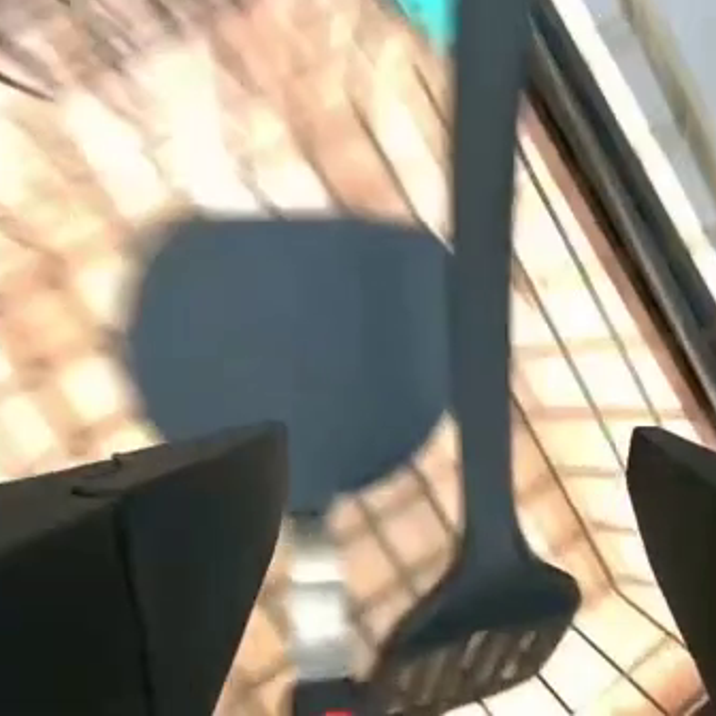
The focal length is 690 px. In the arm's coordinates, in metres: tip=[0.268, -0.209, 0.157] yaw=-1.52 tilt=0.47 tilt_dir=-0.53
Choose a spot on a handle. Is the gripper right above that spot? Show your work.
Handle: pixel (476, 288)
Going straight down, the gripper lands at: (307, 397)
Offset right in the picture: about 0.031 m
Offset up in the picture: about 0.033 m
Picture right, in the arm's axes = (cos(yaw), sin(yaw)) = (cos(-1.52), sin(-1.52)) = (0.051, -0.999)
Picture up, in the arm's axes = (-sin(yaw), cos(yaw)) = (0.999, 0.051)
Move = offset right * picture right + offset up * picture up = 0.031 * (0.051, -0.999) + 0.033 * (0.999, 0.051) = (0.035, -0.029) m
Target = tip + move = (0.268, -0.209) + (0.035, -0.029) = (0.303, -0.238) m
Distance to move = sqrt(0.035^2 + (-0.029)^2) = 0.045 m
Lined up (within 0.02 m)? 0.045 >= 0.02, so no
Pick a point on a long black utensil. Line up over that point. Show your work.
Long black utensil: pixel (472, 642)
Going straight down, the gripper lands at: (307, 397)
Offset right in the picture: about 0.025 m
Offset up in the picture: about -0.054 m
Picture right, in the arm's axes = (cos(yaw), sin(yaw)) = (cos(-1.52), sin(-1.52)) = (0.051, -0.999)
Picture up, in the arm's axes = (-sin(yaw), cos(yaw)) = (0.999, 0.051)
Move = offset right * picture right + offset up * picture up = 0.025 * (0.051, -0.999) + (-0.054) * (0.999, 0.051) = (-0.053, -0.028) m
Target = tip + move = (0.268, -0.209) + (-0.053, -0.028) = (0.215, -0.237) m
Distance to move = sqrt((-0.053)^2 + (-0.028)^2) = 0.060 m
Lined up before the move (within 0.02 m)? 0.060 >= 0.02, so no
